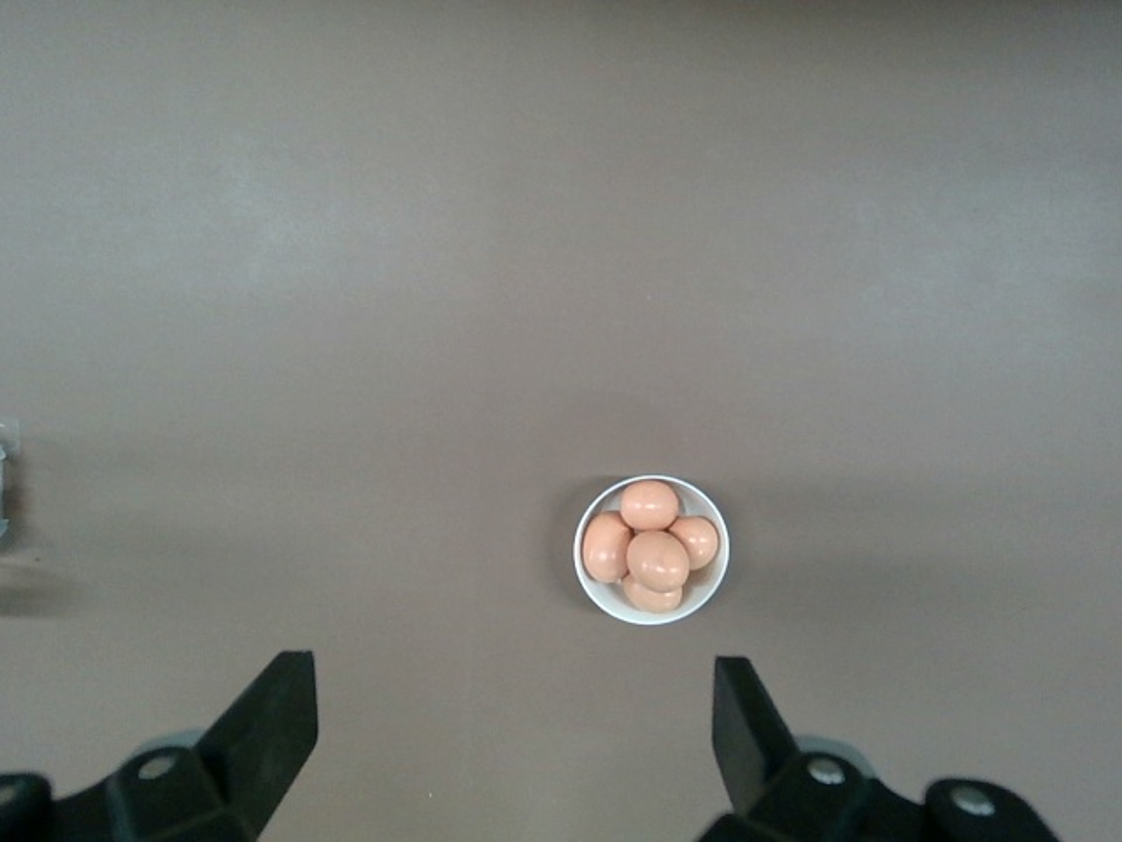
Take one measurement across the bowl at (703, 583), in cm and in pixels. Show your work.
Physical size ≈ 12.1 cm
Opposite edges: (574, 550), (728, 550)
Apparent size = 728 − 574 = 154 px
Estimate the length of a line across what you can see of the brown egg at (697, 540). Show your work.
Physical size ≈ 3.8 cm
Opposite edges: (684, 517), (710, 561)
Apparent size = √((710 − 684)² + (561 − 517)²) = 51 px
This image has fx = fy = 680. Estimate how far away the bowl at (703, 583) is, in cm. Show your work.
Distance from the camera = focal length × physical size ÷ apparent size = 680 × 12.1 ÷ 154 = 53.4 cm
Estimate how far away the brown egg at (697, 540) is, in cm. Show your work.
Distance from the camera = focal length × physical size ÷ apparent size = 680 × 3.8 ÷ 51 = 50.7 cm
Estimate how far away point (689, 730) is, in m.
0.592
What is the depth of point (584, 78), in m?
0.513
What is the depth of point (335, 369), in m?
0.543
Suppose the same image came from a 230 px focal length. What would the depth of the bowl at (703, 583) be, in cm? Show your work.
Distance from the camera = focal length × physical size ÷ apparent size = 230 × 12.1 ÷ 154 = 18.1 cm
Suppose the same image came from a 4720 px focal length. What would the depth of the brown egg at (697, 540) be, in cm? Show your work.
Distance from the camera = focal length × physical size ÷ apparent size = 4720 × 3.8 ÷ 51 = 351.7 cm
